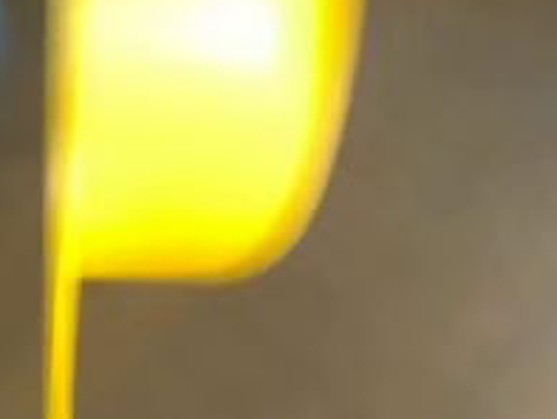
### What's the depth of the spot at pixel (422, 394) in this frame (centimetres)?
36.0cm.

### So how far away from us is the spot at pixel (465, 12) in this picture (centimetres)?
37.4cm.

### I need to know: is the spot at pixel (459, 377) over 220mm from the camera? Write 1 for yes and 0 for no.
1

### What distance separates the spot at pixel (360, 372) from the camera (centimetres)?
36.4cm.

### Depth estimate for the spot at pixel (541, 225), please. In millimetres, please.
362mm.

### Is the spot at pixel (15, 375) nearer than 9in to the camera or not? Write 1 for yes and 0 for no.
0

